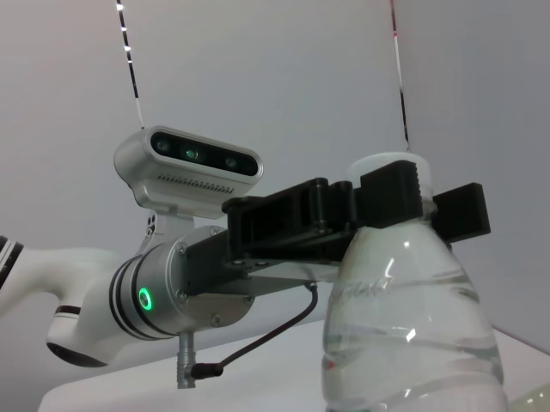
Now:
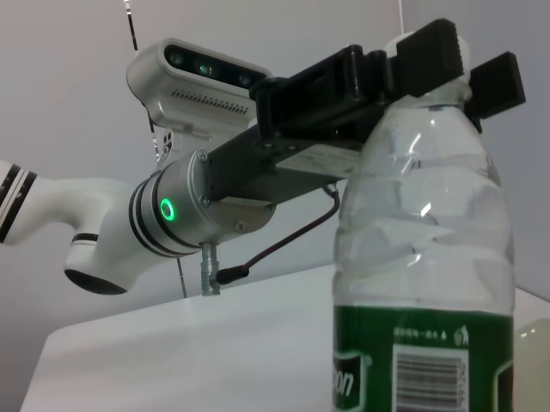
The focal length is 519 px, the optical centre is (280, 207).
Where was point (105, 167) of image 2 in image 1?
[102, 223]
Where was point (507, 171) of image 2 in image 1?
[505, 232]
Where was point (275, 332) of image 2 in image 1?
[270, 397]
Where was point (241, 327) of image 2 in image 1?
[234, 391]
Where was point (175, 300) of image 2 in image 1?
[169, 359]
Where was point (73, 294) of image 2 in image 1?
hidden
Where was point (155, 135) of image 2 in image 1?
hidden
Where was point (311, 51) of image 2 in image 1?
[309, 110]
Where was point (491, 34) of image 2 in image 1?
[485, 98]
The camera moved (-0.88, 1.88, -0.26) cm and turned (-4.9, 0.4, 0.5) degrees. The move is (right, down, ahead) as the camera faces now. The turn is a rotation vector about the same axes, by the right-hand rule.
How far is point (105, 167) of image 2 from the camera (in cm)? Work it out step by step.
Same point in image 1: (102, 223)
Lens distortion: small
Corrected for the turn = (102, 223) rotated by (4.9, -0.4, -0.5) degrees = (98, 180)
Disparity in y = 180 - 167 = 13 px
Pixels from centre = 180 - 207 = -27 px
Depth = (focal length * move down - pixels from centre * move ahead) / disparity = (519 * 1.88 - (-27) * (-0.26)) / 13 = (975.72 - 7.02) / 13 = 968.7 / 13 = 74.5 cm
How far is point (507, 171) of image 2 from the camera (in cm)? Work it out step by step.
Same point in image 1: (505, 232)
Lens distortion: small
Corrected for the turn = (505, 232) rotated by (4.9, -0.4, -0.5) degrees = (501, 186)
Disparity in y = 186 - 171 = 15 px
Pixels from centre = 186 - 207 = -21 px
Depth = (focal length * move down - pixels from centre * move ahead) / disparity = (519 * 1.88 - (-21) * (-0.26)) / 15 = (975.72 - 5.46) / 15 = 970.26 / 15 = 64.7 cm
